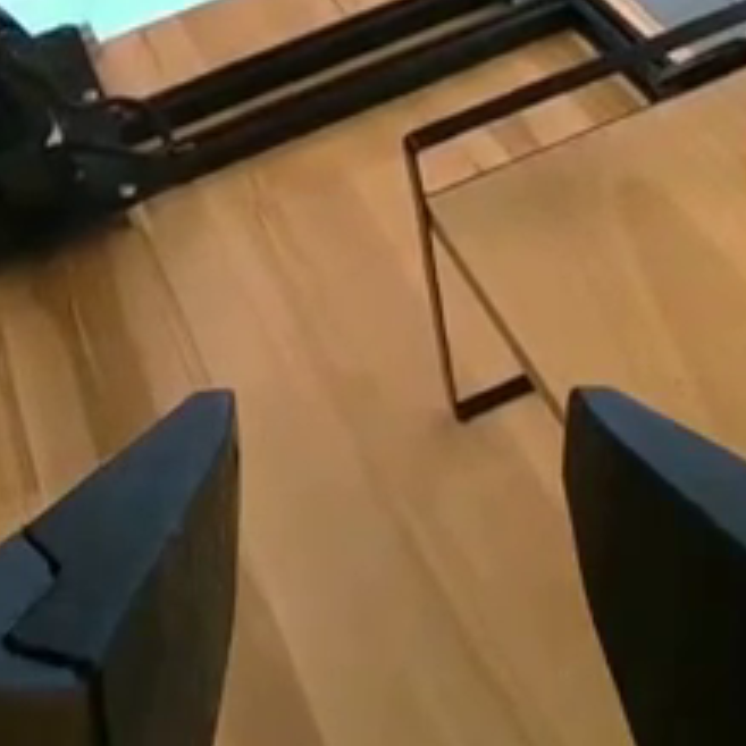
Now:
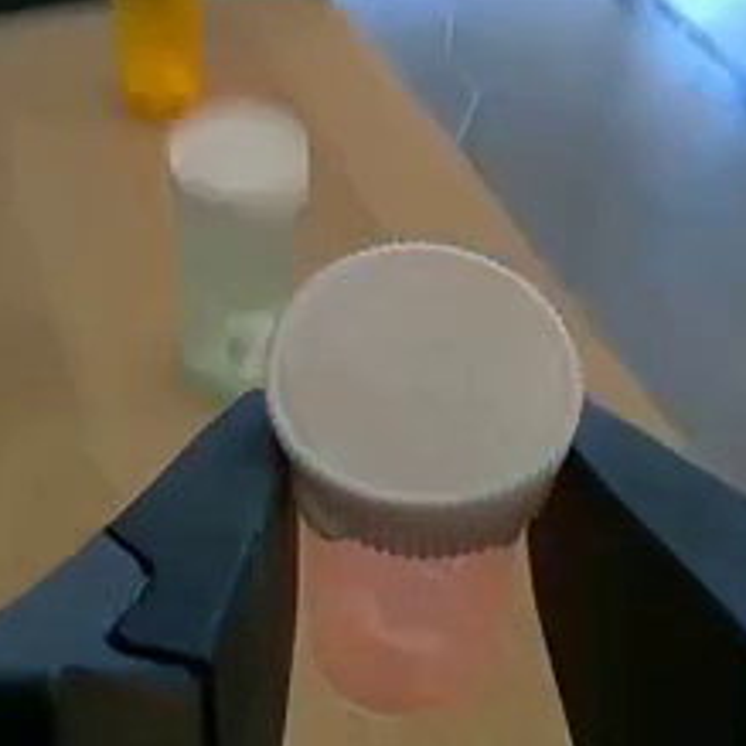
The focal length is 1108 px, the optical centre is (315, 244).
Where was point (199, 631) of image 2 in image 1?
on the gripper
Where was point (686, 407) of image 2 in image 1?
out of view
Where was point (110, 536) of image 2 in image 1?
on the gripper
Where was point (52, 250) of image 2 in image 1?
out of view
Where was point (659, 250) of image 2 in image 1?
out of view
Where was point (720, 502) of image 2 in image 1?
on the gripper
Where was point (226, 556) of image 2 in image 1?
on the gripper
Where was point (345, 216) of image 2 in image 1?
out of view
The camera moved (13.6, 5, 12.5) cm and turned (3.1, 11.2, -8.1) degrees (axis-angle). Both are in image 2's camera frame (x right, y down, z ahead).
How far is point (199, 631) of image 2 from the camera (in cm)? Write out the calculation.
Match in image 1: it moves with the camera, so can't triangulate
Depth ≈ 6.1 cm
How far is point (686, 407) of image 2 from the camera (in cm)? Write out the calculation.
Match in image 1: out of view, so can't triangulate
Depth ≈ 151.1 cm
